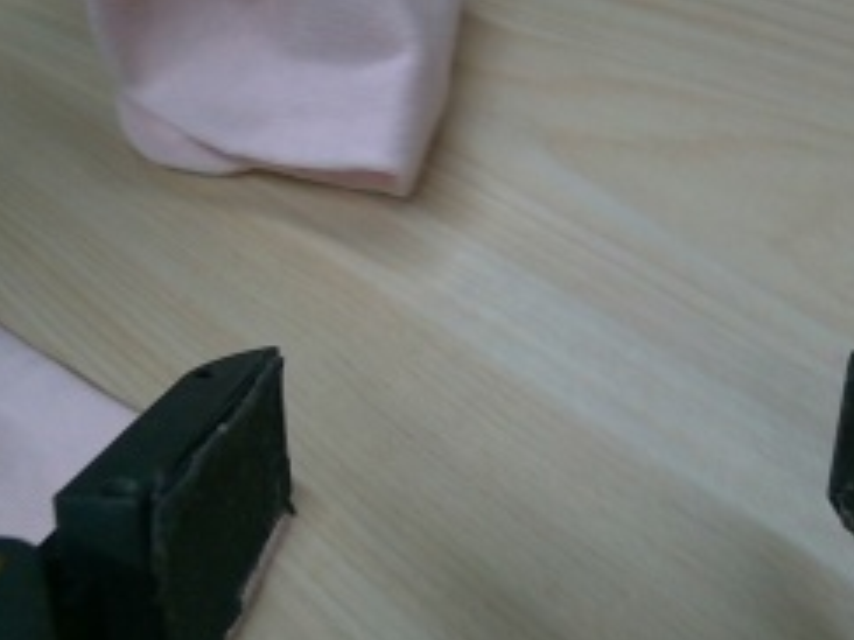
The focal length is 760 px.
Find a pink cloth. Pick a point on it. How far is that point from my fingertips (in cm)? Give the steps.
Where the fingertips would meet: pixel (552, 390), depth ≈ 11.2 cm
Pink cloth: pixel (274, 29), depth ≈ 19.0 cm
Ahead = object depth - fingertip depth = 19.0 - 11.2 = 7.8 cm
Right of the fingertips ≈ -6.3 cm
Down from the fingertips ≈ -8.6 cm
Total distance = sqrt(ahead^2 + right^2 + down^2) = sqrt(7.8^2 + (-6.3)^2 + (-8.6)^2) = 13.2 cm
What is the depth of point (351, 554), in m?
0.13
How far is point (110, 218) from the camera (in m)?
0.19
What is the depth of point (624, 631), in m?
0.12
